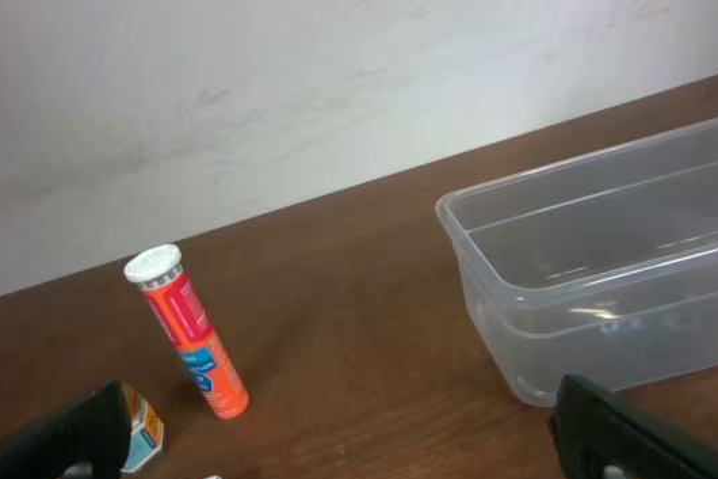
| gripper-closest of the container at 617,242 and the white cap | The white cap. |
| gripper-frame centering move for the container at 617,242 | 21.7 cm to the right / 7.9 cm down. |
